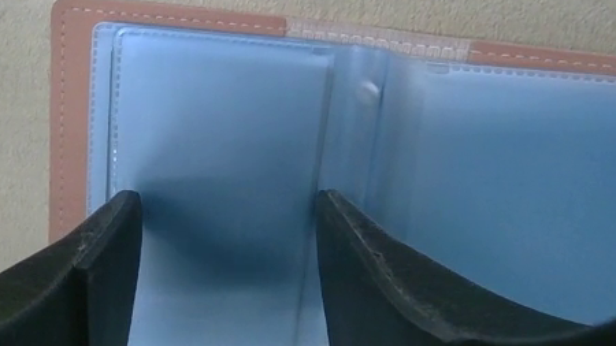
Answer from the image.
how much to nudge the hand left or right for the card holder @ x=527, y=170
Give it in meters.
right 0.072m

